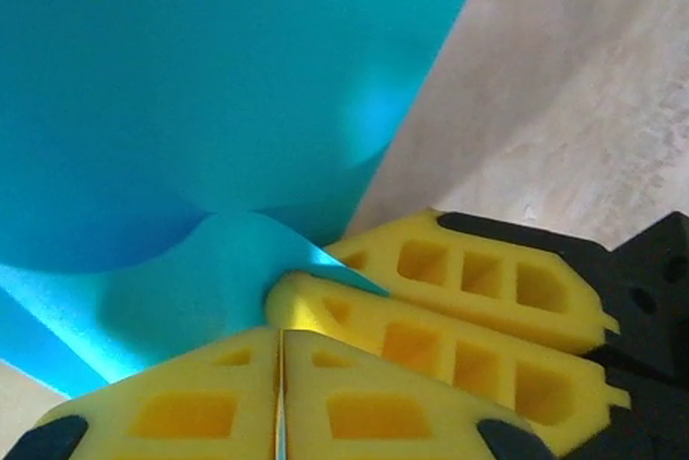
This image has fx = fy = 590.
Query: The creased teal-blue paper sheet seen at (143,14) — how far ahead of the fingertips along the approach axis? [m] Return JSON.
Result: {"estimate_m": 0.007}
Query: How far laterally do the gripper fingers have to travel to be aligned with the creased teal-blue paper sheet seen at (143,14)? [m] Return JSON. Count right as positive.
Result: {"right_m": -0.018}
